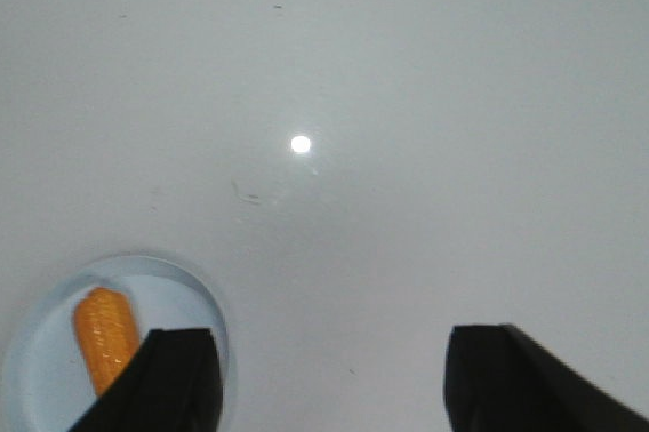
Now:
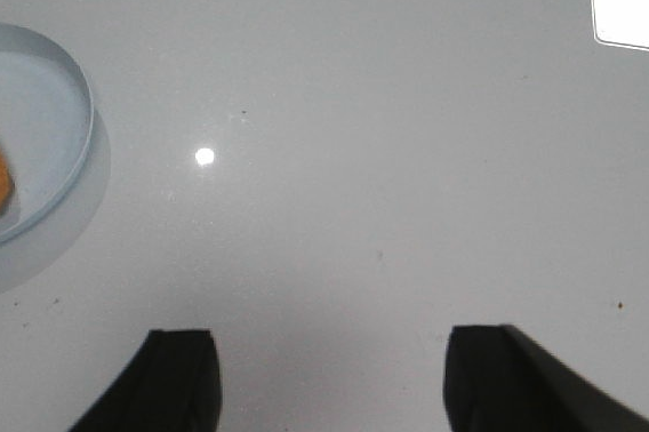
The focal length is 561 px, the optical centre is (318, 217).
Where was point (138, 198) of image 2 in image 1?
out of view
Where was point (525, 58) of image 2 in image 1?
[625, 368]
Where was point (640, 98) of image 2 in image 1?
out of view
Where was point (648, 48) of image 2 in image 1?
out of view
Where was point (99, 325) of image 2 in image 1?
out of view
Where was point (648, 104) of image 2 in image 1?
out of view
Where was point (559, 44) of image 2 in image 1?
out of view
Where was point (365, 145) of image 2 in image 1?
out of view
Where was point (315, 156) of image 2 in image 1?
out of view
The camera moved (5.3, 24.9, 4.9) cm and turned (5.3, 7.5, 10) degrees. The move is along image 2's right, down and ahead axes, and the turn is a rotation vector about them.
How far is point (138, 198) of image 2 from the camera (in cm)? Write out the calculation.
Same point in image 1: out of view, so can't triangulate
Estimated depth ≈ 37.1 cm
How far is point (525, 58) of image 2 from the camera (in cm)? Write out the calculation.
Same point in image 1: (625, 368)
Lens distortion: small
Without the rotation = (625, 368) rotated by (-5.3, -7.5, -10) degrees = (566, 366)
Shift in y = 366 − 58 = 308 px
Pixels from centre = 366 − 217 = 149 px
Depth = (focal length × move down − pixels from centre × move ahead) / shift = (561 × 24.9 − 149 × 4.9) / 308 = (13968.9 − 730.1) / 308 = 13238.8 / 308 = 43.0 cm
